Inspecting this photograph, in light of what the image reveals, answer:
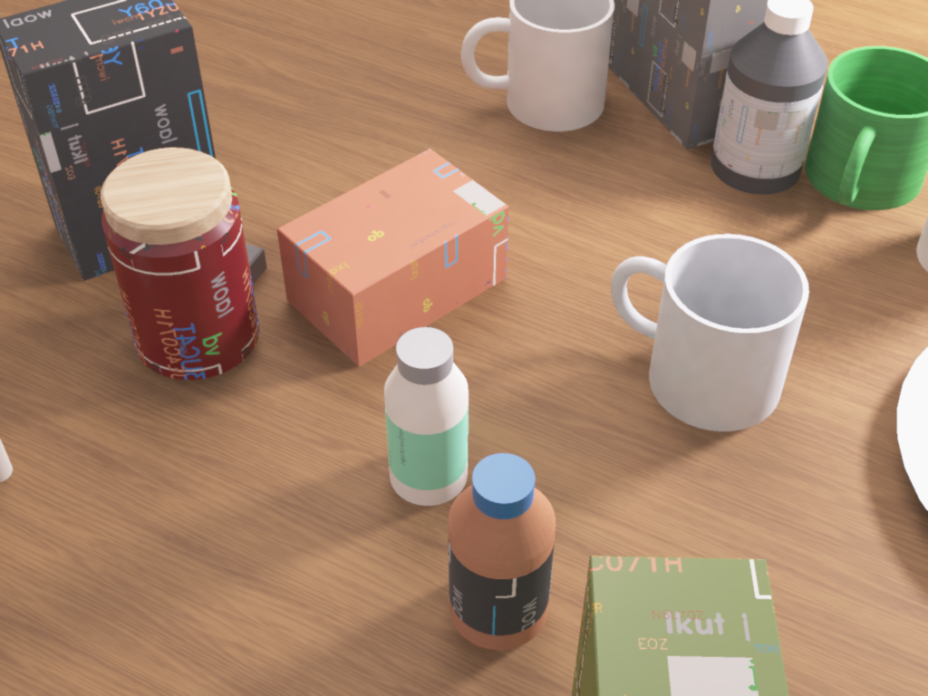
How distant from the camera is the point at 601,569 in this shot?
1.813 feet

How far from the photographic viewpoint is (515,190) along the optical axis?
3.044 ft

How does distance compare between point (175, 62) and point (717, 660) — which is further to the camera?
point (175, 62)

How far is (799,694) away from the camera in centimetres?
65.1

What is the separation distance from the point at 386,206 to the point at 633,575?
0.349m

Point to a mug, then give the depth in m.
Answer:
[869, 138], 0.855 m

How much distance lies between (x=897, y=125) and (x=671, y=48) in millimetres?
175

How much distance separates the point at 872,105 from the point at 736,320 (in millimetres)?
250

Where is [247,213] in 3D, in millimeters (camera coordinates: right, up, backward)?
(-156, 97, -910)

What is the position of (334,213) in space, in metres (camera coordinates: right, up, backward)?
(-0.083, 0.087, -0.811)

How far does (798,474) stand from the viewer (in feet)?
2.458

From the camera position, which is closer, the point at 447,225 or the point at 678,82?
the point at 447,225

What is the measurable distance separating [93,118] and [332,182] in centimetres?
20.2

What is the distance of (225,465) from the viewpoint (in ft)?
2.471

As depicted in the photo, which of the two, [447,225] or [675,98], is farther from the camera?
[675,98]

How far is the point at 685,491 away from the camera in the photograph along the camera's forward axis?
0.740 metres

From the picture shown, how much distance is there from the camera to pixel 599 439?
76.7 cm

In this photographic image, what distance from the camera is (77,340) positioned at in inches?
32.42
